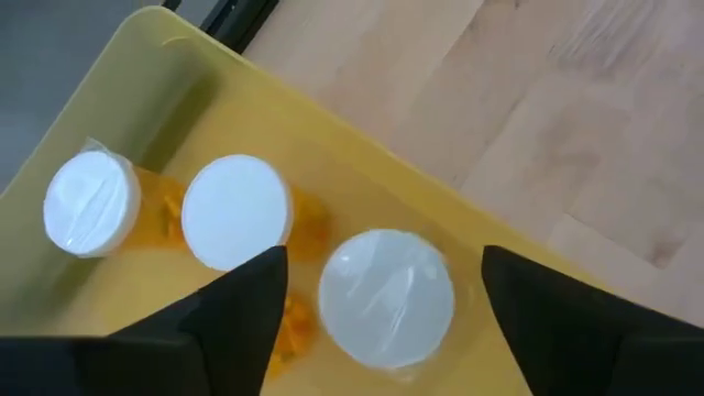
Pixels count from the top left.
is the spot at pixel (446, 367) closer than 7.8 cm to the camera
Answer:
No
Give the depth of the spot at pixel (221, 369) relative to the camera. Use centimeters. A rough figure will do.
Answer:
Around 7 cm
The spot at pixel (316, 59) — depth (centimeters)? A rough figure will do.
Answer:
Around 21 cm
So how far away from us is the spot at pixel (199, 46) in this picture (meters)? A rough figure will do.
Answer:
Around 0.18 m
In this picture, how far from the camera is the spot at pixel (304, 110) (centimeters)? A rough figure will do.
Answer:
Around 21 cm
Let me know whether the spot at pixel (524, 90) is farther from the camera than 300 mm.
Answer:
No
